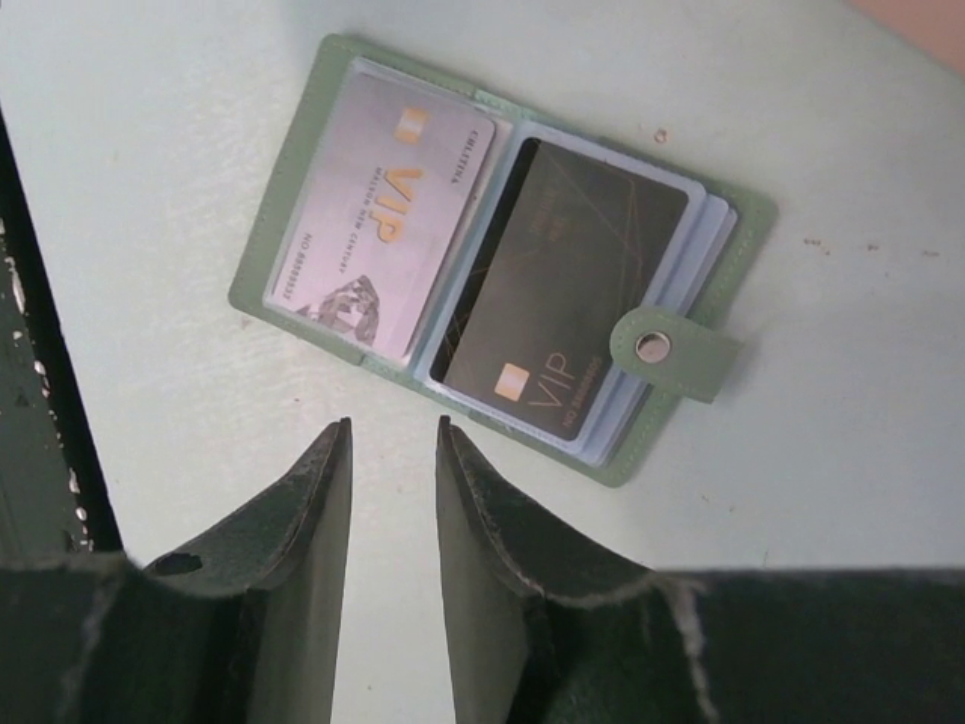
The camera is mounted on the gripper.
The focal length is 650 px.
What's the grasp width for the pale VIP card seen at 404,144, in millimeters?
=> Maybe 56 mm.
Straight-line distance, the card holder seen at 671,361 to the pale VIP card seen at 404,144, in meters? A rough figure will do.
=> Around 0.11 m, point to point.
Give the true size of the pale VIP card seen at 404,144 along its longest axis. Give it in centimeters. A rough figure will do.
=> Roughly 9 cm at its longest.
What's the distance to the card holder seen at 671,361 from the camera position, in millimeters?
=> Depth: 191 mm.
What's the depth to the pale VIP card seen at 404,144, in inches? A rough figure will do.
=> Close to 9 in.
